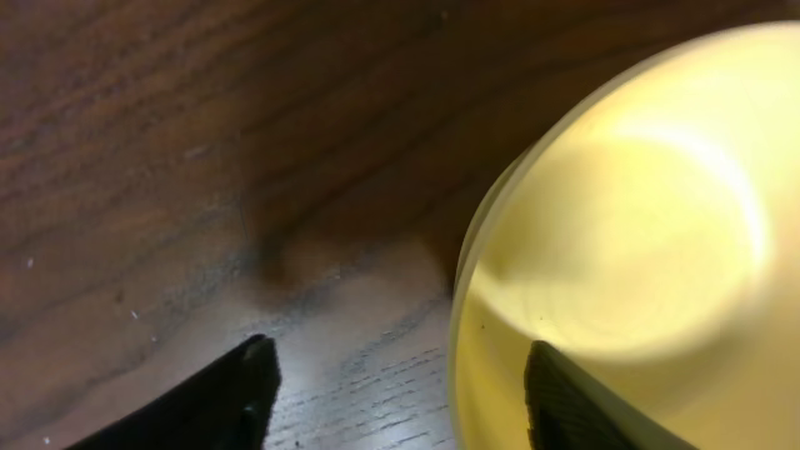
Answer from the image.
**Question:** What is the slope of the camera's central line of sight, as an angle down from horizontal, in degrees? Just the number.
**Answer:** 79

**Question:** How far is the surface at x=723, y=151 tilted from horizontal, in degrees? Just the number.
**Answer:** 25

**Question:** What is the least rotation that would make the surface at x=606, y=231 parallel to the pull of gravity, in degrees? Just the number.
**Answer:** 86

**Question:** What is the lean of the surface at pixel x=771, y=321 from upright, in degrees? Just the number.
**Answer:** 64

